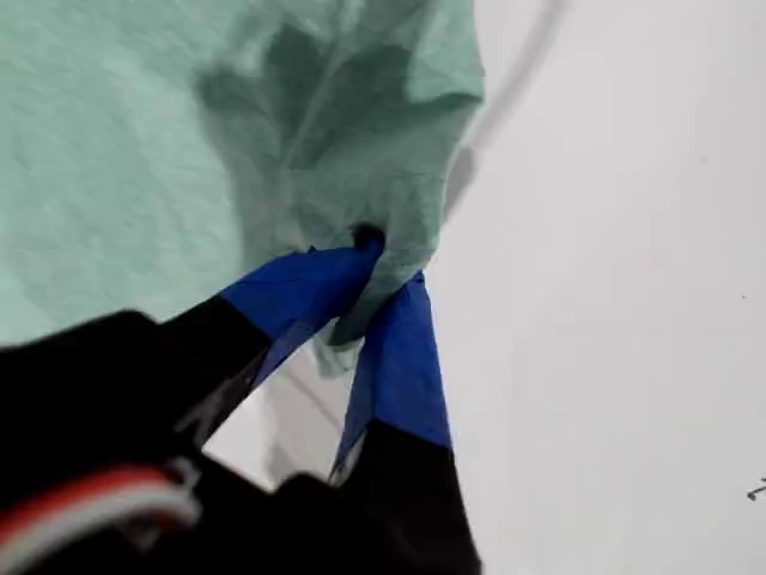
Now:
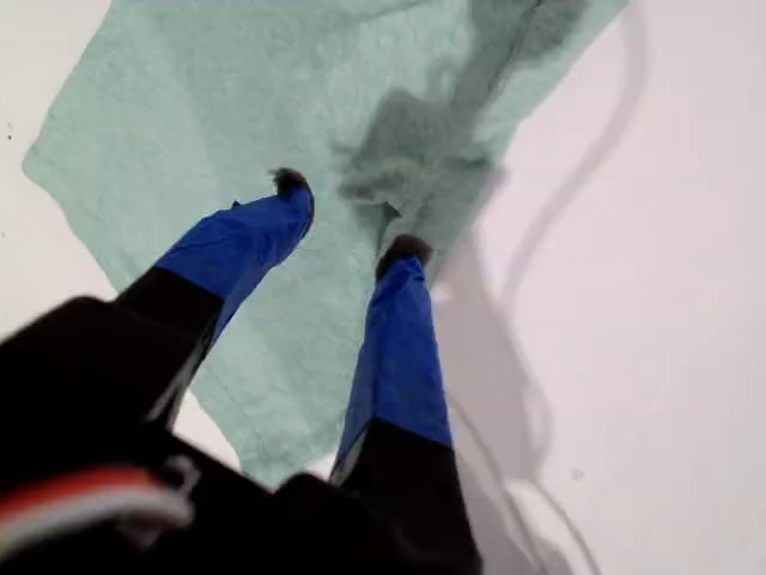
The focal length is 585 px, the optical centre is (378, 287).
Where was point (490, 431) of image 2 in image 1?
[308, 403]
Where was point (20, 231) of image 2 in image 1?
out of view
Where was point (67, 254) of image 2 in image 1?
out of view
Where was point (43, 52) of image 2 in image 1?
out of view
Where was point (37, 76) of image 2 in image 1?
out of view
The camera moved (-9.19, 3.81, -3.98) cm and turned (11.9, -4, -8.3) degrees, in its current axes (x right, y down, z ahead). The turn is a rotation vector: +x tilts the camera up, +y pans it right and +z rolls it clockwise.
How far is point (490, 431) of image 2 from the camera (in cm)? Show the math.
Match in image 1: (308, 403)
Lens distortion: small
Corrected for the turn = (308, 403) rotated by (-11.9, 4, 8.3) degrees = (320, 526)
Shift in x = 320 - 490 = -170 px
Pixels from centre = 320 - 378 = -58 px
Depth = (focal length * move right - pixels from centre * move ahead) / shift = (585 * (-9.19) - (-58) * (-3.98)) / (-170) = (-5376.15 - 230.84) / (-170) = -5606.99 / (-170) = 33.0 cm
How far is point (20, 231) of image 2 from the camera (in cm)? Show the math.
Match in image 1: out of view, so can't triangulate
Estimated depth: about 41.2 cm
